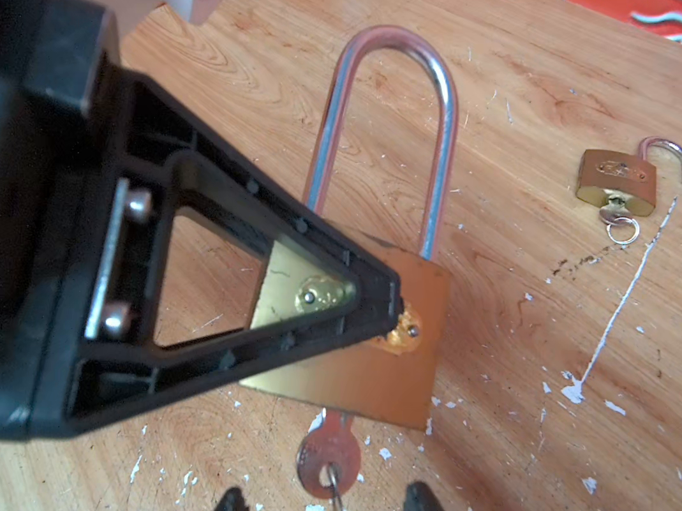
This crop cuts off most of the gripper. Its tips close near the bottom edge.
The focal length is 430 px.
TCP correction for the brass padlock at column 615, row 176: Right 20.7 centimetres; up 0.1 centimetres
gripper approach distance the brass padlock at column 615, row 176: 23.0 centimetres
